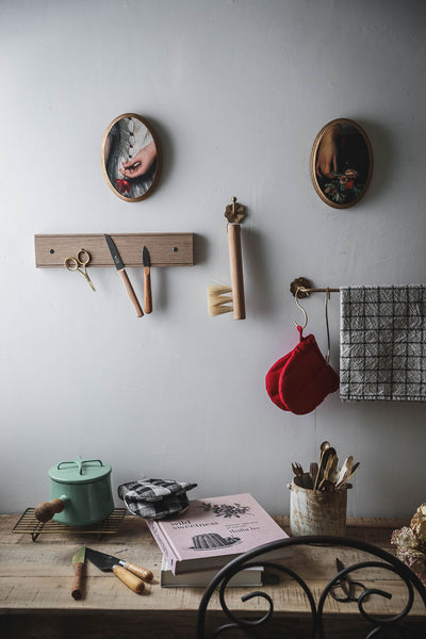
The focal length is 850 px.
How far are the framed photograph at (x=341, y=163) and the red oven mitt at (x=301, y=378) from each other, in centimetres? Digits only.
44
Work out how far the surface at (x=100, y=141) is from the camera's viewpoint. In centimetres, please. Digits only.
175
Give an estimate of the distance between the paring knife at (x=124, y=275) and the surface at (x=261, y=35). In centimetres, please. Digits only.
56
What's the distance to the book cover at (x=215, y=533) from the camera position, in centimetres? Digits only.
159
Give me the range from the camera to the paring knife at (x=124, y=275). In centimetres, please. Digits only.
173
